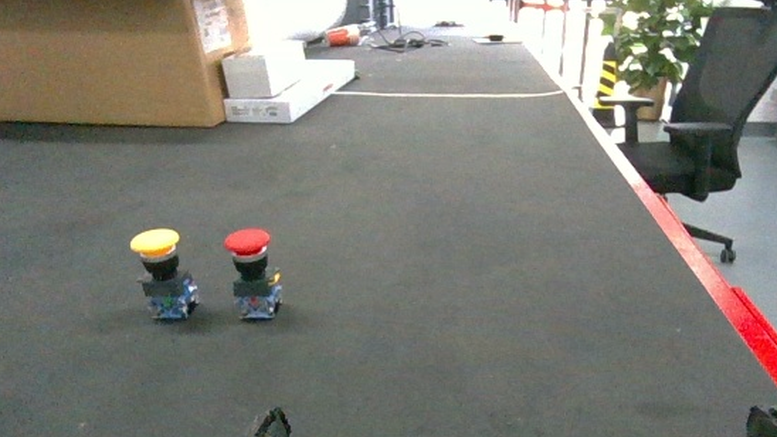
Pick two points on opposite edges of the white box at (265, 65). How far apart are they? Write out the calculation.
Real span ~ 9.7 cm
Edges: (261, 47), (272, 95)
Span in the image = sqrt((272 - 261)**2 + (95 - 47)**2) = 49 px
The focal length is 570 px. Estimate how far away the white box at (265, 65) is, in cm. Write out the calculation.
Distance = focal length * real span / span in the image = 570 * 9.7 / 49 = 112.8 cm
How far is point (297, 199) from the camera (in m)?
0.802
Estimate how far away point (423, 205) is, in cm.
79.3
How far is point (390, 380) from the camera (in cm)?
45.3
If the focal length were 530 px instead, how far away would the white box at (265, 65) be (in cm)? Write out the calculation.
Distance = focal length * real span / span in the image = 530 * 9.7 / 49 = 104.9 cm
